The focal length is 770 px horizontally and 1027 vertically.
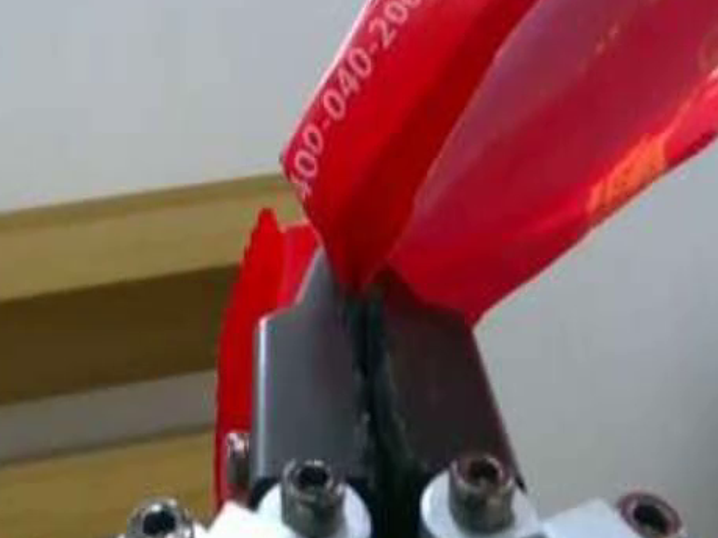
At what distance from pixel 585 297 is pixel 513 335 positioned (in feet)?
0.680

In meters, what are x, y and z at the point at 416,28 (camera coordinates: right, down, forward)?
(0.008, -0.025, 0.107)

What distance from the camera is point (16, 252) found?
43.90 inches

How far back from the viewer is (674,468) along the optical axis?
6.455 ft

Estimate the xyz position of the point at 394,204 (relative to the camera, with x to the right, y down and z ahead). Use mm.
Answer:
(5, -7, 109)

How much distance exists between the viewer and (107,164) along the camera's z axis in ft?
5.547

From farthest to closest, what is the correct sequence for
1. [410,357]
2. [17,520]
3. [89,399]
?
[89,399], [17,520], [410,357]

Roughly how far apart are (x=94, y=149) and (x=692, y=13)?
1.705m

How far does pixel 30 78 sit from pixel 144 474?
2.816 ft

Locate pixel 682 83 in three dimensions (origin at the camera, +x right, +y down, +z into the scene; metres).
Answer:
(0.049, -0.021, 0.123)

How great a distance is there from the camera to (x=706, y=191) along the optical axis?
6.769 feet

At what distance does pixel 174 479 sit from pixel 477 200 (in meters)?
1.108

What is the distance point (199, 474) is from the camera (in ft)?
3.828

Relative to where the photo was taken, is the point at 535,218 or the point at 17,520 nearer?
the point at 535,218

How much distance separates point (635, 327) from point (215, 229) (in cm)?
119.9

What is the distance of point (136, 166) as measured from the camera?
1706mm

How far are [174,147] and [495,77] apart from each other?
1.695m

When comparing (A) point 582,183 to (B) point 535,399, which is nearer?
(A) point 582,183

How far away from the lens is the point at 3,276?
111.5 centimetres

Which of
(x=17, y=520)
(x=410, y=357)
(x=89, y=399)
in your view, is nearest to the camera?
(x=410, y=357)

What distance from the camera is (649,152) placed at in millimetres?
126

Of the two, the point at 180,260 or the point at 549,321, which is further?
the point at 549,321

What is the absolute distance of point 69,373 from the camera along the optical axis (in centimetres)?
148.9
